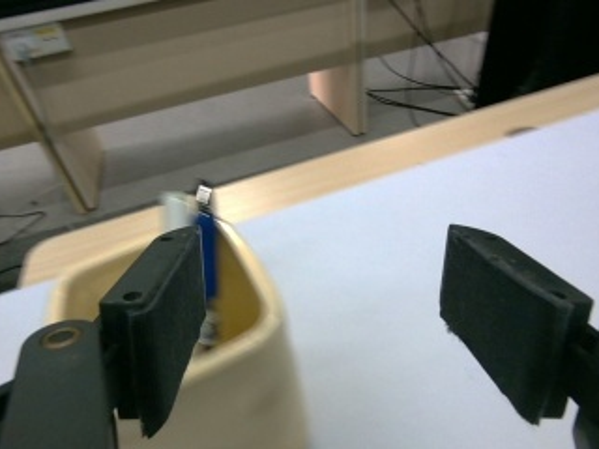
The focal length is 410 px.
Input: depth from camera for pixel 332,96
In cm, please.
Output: 192.2 centimetres
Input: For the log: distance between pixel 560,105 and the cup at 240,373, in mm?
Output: 538 millimetres
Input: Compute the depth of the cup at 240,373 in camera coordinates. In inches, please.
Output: 5.5 inches
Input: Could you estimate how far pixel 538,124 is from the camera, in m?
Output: 0.477 metres
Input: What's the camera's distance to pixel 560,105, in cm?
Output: 50.4 centimetres
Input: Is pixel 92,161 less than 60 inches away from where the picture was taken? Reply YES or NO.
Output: NO
